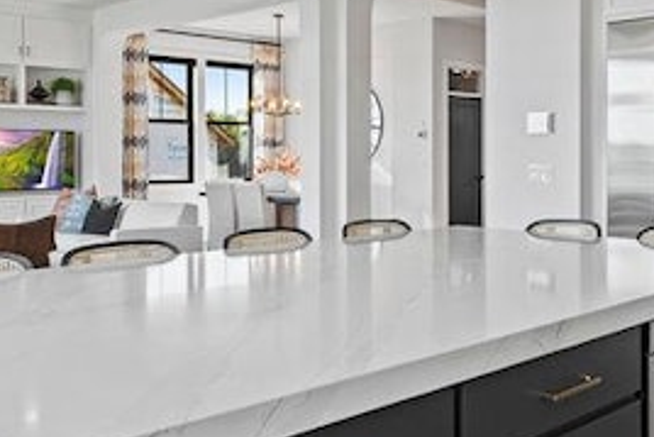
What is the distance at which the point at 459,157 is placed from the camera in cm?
1015

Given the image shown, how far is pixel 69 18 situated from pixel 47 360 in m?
8.48

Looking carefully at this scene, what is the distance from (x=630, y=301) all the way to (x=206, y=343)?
0.89 m

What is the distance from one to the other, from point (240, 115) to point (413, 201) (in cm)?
278

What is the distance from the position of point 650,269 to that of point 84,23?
26.8 ft

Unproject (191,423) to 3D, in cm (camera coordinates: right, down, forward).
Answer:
(-15, 24, 111)

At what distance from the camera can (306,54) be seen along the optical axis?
6.66 metres

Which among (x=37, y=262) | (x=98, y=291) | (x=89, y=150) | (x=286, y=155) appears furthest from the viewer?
(x=286, y=155)

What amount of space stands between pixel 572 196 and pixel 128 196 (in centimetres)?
632

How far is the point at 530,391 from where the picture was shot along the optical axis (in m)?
1.63

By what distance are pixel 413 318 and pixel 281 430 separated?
54cm

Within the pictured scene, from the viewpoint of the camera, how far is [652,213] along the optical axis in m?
4.67

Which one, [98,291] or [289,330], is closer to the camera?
[289,330]

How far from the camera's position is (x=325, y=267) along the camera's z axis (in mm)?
2473

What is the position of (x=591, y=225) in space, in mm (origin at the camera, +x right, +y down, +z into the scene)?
(1093, 34, 3499)

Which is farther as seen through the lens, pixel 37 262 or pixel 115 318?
pixel 37 262

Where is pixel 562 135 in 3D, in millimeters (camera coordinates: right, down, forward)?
(1405, -495, 5064)

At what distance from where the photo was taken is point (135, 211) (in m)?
7.26

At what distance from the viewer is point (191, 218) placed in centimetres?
691

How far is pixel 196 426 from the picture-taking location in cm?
112

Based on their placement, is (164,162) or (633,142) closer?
(633,142)

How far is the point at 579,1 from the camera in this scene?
490 centimetres

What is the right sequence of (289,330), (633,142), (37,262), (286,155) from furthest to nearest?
(286,155) > (37,262) > (633,142) > (289,330)
